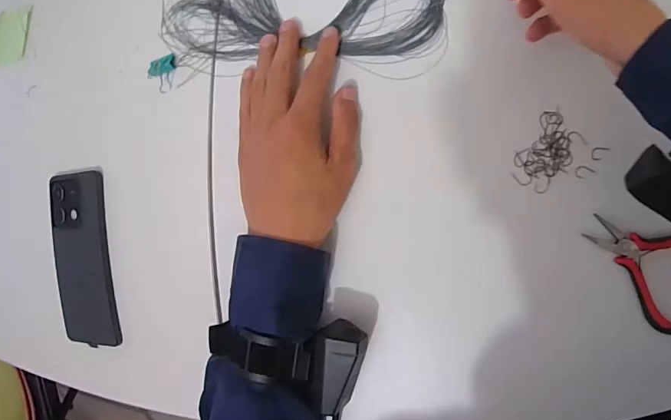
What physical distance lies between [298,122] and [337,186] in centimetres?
5.2

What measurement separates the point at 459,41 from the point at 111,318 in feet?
1.298

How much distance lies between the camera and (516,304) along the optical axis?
1.062 ft

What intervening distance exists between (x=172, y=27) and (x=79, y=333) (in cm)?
30.9

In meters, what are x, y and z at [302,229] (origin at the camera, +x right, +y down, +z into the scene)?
(-0.023, 0.013, 0.318)

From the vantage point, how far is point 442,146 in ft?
1.108

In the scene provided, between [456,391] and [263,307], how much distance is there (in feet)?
0.528

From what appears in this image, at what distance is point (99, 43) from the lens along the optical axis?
1.369 ft

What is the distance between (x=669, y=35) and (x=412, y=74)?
19.0 centimetres

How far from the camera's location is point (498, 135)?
32.7 centimetres

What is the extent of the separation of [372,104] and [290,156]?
0.259 ft

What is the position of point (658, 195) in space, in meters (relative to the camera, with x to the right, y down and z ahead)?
(0.188, -0.003, 0.230)

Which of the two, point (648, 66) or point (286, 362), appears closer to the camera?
point (648, 66)

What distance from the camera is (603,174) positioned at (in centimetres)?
30.9

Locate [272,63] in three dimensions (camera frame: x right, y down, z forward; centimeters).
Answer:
(-5.2, -10.9, 34.7)

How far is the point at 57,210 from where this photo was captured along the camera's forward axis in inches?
16.64

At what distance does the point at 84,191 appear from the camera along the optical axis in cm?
41.0

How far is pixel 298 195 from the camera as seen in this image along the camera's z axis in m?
0.318

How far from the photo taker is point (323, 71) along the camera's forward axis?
338 mm
